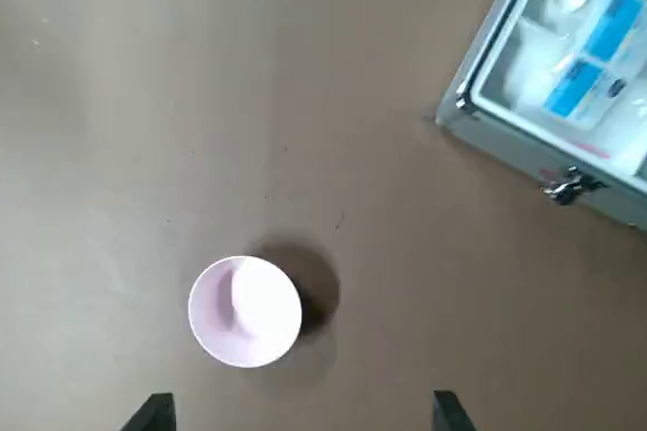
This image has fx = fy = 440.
| the bowl located at (x=246, y=309) left/right of gripper | left |
| camera depth of the grey hinged case located at (x=601, y=84) (m) | 0.344 |
| left or right from the jaws to the grey hinged case located at (x=601, y=84) | right |
| lens-to-bowl located at (x=246, y=309) distance (m) | 0.496 |
| the grey hinged case located at (x=601, y=84) offset above or below gripper aim (wrist camera) (m; positive means up) | 0.158 |
